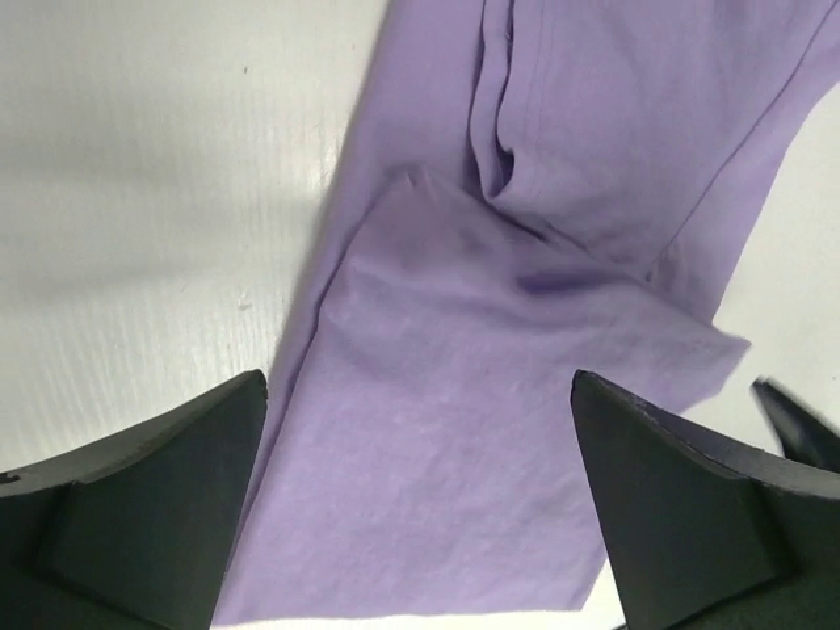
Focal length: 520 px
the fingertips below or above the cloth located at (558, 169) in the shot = below
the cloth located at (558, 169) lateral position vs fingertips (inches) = right: 2.5
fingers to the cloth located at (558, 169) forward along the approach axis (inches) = 4.3
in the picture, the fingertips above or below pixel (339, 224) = below
